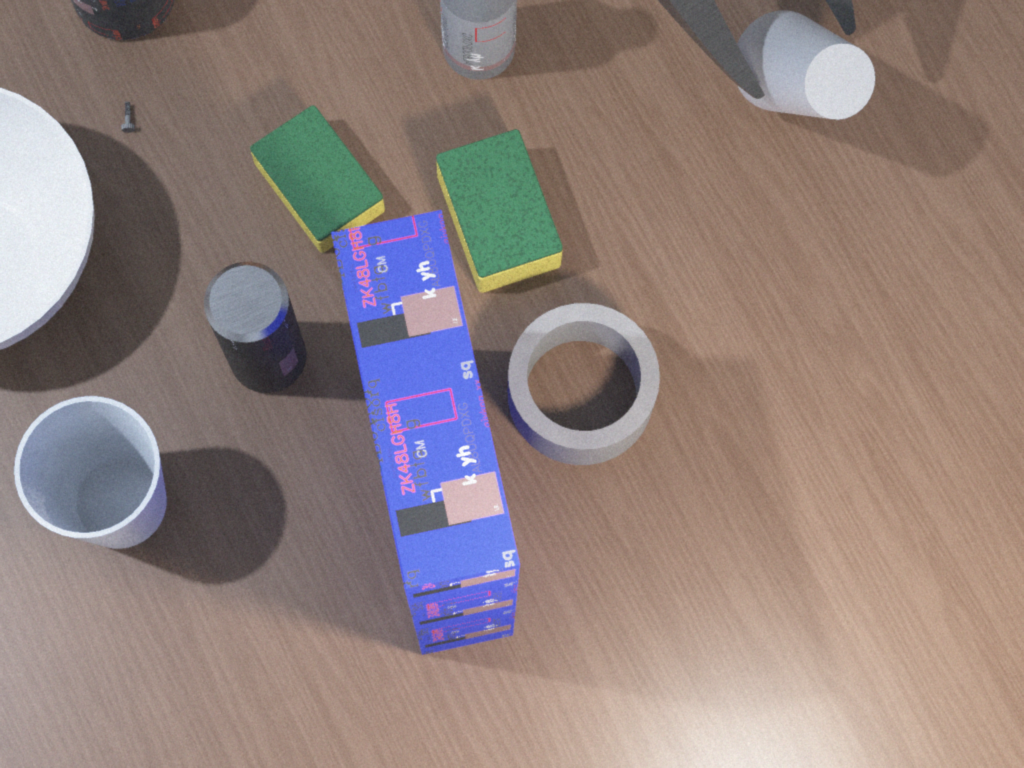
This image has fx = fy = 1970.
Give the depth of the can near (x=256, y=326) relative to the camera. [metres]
approximately 1.23 metres
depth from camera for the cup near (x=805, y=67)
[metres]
approximately 1.27 metres
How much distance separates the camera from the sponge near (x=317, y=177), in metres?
approximately 1.36 metres
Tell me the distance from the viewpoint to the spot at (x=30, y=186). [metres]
approximately 1.38 metres
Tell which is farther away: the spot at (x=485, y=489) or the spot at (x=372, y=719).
the spot at (x=372, y=719)
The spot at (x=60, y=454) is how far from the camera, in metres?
approximately 1.28 metres
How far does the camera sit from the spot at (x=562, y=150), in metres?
approximately 1.40 metres
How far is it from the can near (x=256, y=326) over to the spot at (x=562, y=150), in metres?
approximately 0.29 metres
